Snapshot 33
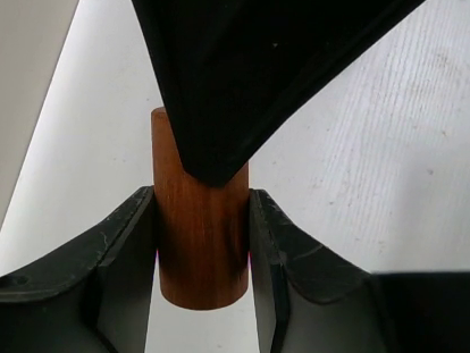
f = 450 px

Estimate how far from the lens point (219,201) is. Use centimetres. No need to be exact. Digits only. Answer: 13
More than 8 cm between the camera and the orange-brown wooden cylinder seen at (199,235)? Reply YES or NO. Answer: YES.
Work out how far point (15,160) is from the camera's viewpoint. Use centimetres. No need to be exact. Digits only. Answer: 54
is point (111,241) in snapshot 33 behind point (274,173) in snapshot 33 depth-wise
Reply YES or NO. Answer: NO.
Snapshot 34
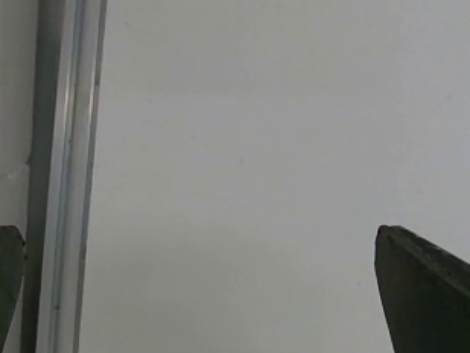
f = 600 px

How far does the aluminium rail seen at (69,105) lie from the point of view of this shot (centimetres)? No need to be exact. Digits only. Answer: 43
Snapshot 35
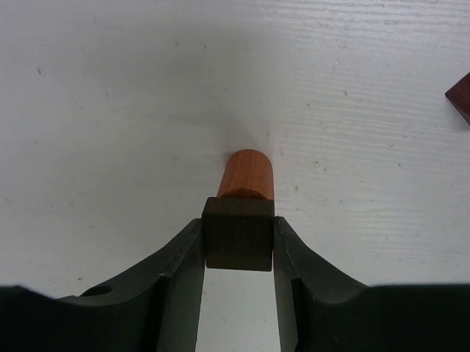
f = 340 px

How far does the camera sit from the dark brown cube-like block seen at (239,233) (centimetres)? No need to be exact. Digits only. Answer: 14
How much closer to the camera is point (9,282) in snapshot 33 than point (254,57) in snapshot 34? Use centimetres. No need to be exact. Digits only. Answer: 29
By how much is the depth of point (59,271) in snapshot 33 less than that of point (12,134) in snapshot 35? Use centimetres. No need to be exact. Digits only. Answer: 13
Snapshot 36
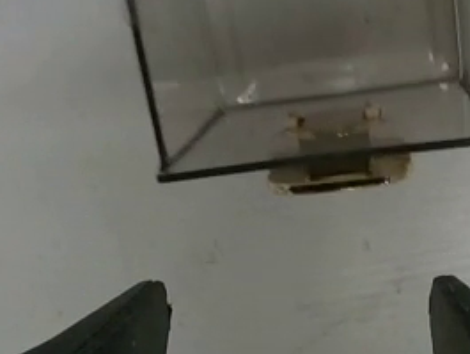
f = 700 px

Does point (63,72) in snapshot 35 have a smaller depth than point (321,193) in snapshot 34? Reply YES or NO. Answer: YES.
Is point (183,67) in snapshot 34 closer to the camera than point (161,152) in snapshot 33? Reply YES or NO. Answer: NO.
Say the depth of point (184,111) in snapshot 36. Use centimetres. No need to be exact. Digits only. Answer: 23
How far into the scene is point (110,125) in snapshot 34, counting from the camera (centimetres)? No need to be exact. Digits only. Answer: 40
